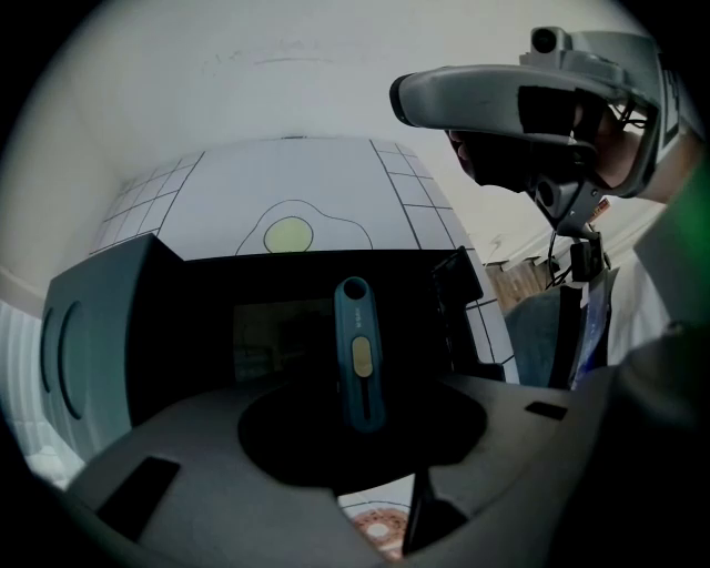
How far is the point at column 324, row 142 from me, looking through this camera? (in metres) Roughly 0.218m from the viewpoint.
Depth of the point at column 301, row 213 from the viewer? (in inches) Somewhere near 6.2in.
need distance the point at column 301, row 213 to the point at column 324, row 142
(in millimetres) Straight line: 166mm.
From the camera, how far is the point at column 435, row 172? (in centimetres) Somewhere near 32.9cm.
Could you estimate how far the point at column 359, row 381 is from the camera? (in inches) Close to 3.4in.
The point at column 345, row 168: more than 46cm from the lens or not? no
